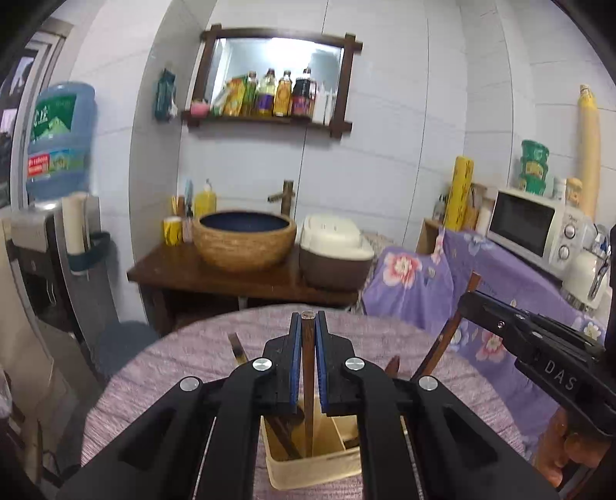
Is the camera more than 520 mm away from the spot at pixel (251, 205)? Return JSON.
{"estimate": true}

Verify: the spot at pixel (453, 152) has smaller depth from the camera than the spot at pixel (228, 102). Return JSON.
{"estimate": false}

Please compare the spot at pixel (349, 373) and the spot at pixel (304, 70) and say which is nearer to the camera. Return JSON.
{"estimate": "spot at pixel (349, 373)"}

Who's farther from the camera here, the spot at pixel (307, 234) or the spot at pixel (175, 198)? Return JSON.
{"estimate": "spot at pixel (175, 198)"}

